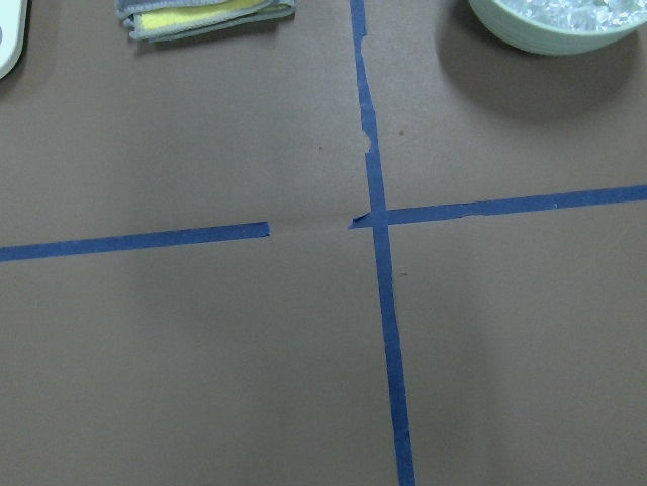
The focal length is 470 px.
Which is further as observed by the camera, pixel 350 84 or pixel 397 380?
pixel 350 84

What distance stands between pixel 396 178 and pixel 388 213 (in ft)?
0.079

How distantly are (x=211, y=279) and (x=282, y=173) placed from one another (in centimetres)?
8.4

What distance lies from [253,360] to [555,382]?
0.183m

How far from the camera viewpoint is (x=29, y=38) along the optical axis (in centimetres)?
34.1

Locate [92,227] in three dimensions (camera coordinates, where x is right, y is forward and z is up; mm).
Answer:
(-155, 311, 9)

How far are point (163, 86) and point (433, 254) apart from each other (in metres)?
0.219

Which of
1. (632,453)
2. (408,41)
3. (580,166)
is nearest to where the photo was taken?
(632,453)

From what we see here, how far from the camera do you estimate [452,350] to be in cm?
28.5

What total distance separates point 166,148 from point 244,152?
0.054 meters

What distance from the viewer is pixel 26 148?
0.324 metres

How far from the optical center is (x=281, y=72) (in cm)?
32.6

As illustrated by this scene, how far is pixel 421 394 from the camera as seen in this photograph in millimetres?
281

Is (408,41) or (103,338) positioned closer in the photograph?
(103,338)

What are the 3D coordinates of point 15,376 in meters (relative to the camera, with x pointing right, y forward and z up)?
(-0.196, 0.295, -0.085)

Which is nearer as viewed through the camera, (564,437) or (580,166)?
(564,437)

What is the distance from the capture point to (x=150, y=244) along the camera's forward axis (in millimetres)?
307

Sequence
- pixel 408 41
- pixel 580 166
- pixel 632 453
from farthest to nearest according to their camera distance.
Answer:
pixel 408 41
pixel 580 166
pixel 632 453

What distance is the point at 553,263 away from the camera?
0.292 metres

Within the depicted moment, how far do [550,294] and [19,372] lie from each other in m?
0.336

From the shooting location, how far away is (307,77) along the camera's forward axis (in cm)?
32.4

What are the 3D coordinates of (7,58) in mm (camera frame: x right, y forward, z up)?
(-224, 329, 130)

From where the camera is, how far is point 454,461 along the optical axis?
27.3 cm
